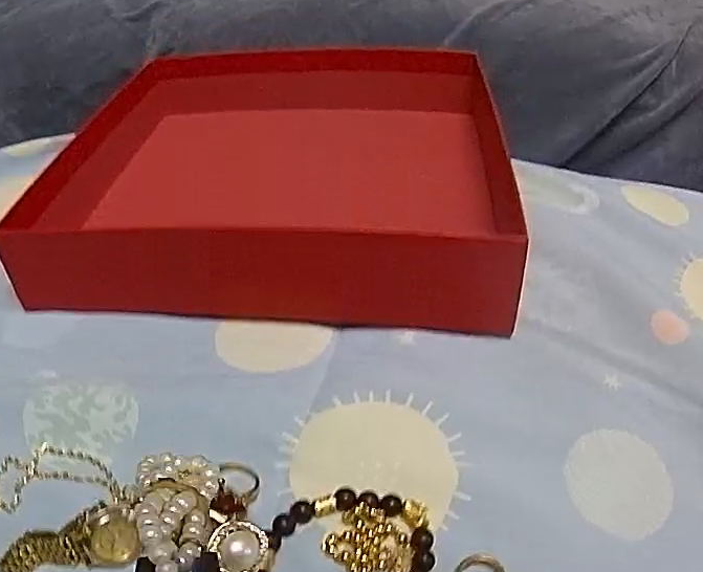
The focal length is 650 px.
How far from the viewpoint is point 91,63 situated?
84.5 cm

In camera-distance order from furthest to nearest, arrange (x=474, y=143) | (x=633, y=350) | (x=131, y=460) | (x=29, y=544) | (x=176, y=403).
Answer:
(x=474, y=143) → (x=633, y=350) → (x=176, y=403) → (x=131, y=460) → (x=29, y=544)

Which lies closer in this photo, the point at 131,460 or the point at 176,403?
the point at 131,460

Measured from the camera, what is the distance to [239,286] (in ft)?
0.907

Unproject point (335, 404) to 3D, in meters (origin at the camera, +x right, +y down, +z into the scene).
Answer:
(-0.006, 0.046, 0.249)

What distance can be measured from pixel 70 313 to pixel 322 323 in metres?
0.124

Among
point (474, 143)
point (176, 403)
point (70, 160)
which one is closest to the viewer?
point (176, 403)

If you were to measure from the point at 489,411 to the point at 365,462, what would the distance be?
0.056 metres

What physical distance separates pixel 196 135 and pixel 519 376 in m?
0.292

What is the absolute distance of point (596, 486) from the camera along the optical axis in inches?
8.72

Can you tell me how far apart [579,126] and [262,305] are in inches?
24.67

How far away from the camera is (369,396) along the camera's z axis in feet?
0.829

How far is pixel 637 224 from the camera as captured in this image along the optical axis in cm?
35.8

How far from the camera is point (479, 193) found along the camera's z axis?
1.212ft

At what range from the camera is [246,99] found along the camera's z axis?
467mm

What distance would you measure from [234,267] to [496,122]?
0.169m

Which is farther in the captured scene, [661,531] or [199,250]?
[199,250]

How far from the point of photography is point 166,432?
238 mm

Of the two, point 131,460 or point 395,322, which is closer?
point 131,460

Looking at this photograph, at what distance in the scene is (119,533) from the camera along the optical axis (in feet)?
0.644

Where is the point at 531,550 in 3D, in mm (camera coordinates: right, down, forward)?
(65, 85, 202)

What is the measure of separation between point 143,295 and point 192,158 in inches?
6.25

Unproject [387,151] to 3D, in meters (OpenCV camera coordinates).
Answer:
(0.025, -0.086, 0.412)
